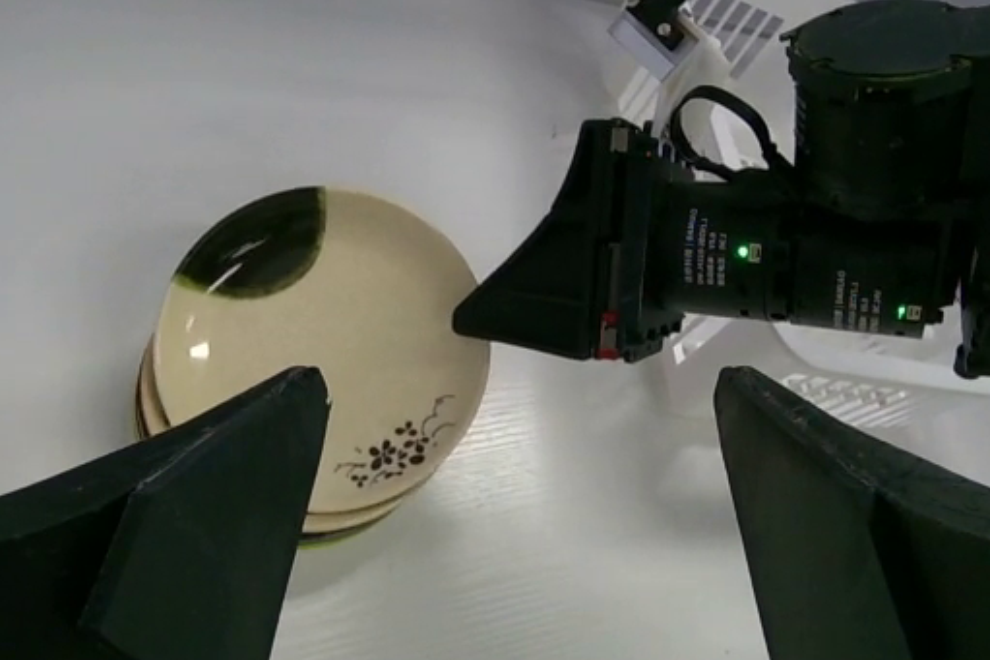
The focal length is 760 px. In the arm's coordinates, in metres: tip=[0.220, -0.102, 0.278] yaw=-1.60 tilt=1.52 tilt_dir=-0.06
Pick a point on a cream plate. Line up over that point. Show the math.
Cream plate: at (310, 335)
Where the gripper would land: (276, 638)
Gap right in the picture: about -0.019 m (measured parallel to the ground, though from here the point appears right of the landing spot)
Gap up in the picture: about 0.125 m
Picture right, in the arm's axes = (cos(yaw), sin(yaw)) = (cos(-1.60), sin(-1.60)) = (-0.029, -1.000)
Picture up, in the arm's axes = (-sin(yaw), cos(yaw)) = (1.000, -0.029)
Move = gap right * picture right + gap up * picture up = -0.019 * (-0.029, -1.000) + 0.125 * (1.000, -0.029) = (0.126, 0.015) m
New position = tip + move = (0.220, -0.102) + (0.126, 0.015) = (0.346, -0.087) m
Length of the move = sqrt(0.126^2 + 0.015^2) = 0.127 m
Already lined up (within 0.02 m)? 0.127 >= 0.02, so no
